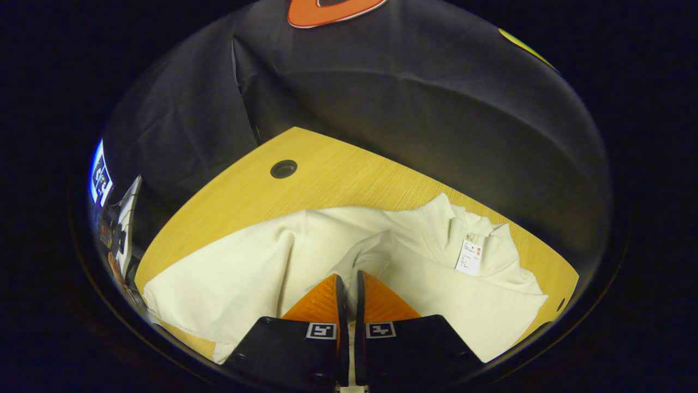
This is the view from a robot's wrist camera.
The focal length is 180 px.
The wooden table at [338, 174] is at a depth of 0.32 m.
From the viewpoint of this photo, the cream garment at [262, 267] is 0.19 m away.
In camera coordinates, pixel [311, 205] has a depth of 0.27 m.
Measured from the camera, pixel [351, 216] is 0.24 m away.
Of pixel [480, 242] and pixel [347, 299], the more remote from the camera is pixel [480, 242].
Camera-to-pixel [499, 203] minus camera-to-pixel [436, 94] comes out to 0.05 m.
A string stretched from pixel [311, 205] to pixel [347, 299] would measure 0.20 m.
